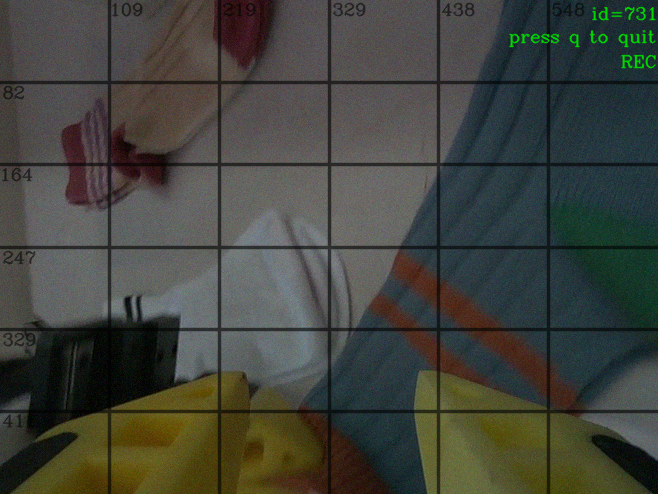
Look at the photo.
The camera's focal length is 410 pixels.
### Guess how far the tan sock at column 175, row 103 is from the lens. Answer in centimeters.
approximately 27.0 centimetres

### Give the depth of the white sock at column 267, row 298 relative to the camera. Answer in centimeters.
approximately 23.3 centimetres

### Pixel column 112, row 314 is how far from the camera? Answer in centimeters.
approximately 38.0 centimetres

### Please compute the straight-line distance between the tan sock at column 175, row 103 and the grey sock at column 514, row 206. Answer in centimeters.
approximately 22.7 centimetres

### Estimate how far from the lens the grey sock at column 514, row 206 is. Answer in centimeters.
approximately 14.1 centimetres

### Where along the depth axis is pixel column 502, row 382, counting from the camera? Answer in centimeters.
approximately 13.9 centimetres

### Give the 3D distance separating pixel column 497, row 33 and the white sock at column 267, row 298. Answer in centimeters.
approximately 16.8 centimetres

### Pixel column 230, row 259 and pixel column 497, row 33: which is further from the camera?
pixel column 230, row 259

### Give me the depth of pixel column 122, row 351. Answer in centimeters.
approximately 15.9 centimetres

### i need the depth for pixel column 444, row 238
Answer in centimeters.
approximately 15.7 centimetres

